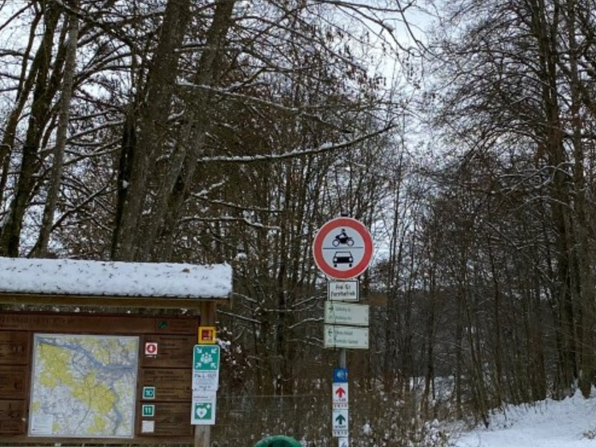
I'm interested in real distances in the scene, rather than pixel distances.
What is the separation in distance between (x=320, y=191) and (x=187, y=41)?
14.2 meters

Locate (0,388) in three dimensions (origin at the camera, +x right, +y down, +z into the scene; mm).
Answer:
(-2501, 1413, 8318)

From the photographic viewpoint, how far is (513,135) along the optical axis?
86.4 feet

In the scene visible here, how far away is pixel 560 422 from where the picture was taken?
24619mm

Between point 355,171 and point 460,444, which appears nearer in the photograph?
point 460,444

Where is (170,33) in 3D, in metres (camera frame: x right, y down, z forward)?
(-1.42, -2.16, 11.12)

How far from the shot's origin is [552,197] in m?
28.3

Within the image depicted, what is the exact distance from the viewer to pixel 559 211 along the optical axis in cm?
2865

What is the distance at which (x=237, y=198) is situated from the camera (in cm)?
1806

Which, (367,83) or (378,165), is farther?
(378,165)

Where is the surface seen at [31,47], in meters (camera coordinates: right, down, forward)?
(-3.84, -2.54, 14.50)

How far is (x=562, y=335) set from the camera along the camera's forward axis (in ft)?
95.5

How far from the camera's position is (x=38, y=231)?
59.8 ft

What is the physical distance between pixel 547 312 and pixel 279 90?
22.3 meters

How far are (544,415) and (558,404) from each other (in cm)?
65

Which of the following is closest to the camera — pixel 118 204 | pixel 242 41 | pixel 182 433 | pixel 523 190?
pixel 182 433

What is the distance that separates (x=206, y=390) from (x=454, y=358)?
39.7 meters

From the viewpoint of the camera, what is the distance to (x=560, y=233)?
28.8 metres

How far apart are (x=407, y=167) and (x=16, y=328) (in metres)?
24.7

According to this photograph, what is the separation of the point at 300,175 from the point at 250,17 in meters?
14.8

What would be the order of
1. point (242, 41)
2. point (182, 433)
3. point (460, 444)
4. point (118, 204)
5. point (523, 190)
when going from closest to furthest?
point (182, 433) < point (242, 41) < point (118, 204) < point (460, 444) < point (523, 190)

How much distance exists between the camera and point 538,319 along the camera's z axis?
3419cm

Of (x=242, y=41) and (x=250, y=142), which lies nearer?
(x=242, y=41)
